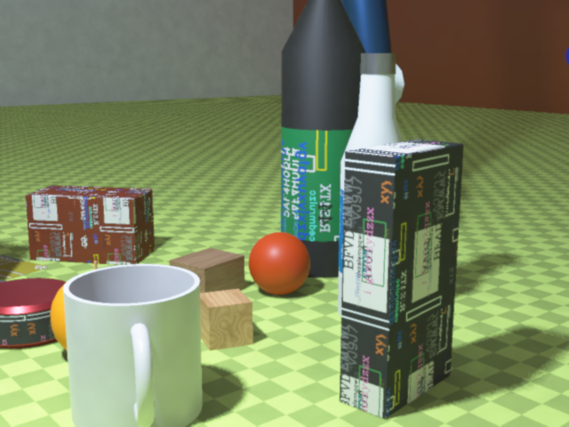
(1) What's the depth to the box seen at (91, 224) (centimeters)? Round it. Format: JSON
Solution: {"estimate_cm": 80}
(2) What's the depth to the mug seen at (112, 346) (centimeters)? Round it. Format: JSON
Solution: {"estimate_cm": 43}
(3) What's the depth to the ball seen at (279, 262) (centimeters)? Round it. Format: JSON
Solution: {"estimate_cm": 68}
(4) What's the depth to the spot at (323, 140) (centimeters)? Round it. Format: JSON
Solution: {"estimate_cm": 73}
(5) What's the depth to the spot at (316, 233) (centimeters)? Round it. Format: JSON
Solution: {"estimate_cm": 76}
(6) What's the depth to the spot at (188, 390) (centimeters)? Round it. Format: JSON
Solution: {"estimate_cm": 46}
(7) Is the spot at (18, 201) nearer the camera than the spot at (554, 124), or is it the reverse? Format: JSON
Solution: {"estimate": "spot at (18, 201)"}
